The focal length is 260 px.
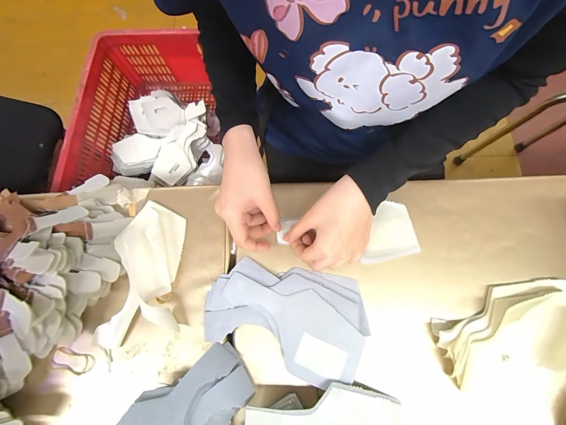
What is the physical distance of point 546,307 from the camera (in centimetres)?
30.3

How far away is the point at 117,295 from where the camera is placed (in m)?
0.35

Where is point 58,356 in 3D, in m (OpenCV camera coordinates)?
(-0.282, 0.180, 0.326)

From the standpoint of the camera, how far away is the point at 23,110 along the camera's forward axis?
0.92m

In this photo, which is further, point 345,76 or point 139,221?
point 139,221

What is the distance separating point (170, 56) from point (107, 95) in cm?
20.5

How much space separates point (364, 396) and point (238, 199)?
0.27m

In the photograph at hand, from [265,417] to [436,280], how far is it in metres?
0.26

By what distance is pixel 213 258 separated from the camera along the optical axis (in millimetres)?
350

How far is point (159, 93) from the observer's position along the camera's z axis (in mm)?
771

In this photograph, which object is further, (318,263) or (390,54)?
(318,263)

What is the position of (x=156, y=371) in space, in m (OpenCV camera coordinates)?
(-0.154, 0.193, 0.315)

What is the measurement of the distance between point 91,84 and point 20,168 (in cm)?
58.2

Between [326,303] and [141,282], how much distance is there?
0.24 m

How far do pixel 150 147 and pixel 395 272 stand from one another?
70.0 centimetres

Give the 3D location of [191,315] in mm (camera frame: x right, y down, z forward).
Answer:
(-117, 131, 331)

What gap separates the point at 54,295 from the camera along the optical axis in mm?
299

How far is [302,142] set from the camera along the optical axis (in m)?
0.45

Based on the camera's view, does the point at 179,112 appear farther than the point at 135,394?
Yes

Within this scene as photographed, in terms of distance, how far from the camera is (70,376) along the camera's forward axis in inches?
12.47

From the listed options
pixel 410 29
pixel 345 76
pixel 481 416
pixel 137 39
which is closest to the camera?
pixel 410 29

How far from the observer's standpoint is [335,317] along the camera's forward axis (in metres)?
0.31

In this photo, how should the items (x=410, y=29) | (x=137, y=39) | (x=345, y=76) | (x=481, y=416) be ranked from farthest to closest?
(x=137, y=39) > (x=481, y=416) > (x=345, y=76) > (x=410, y=29)
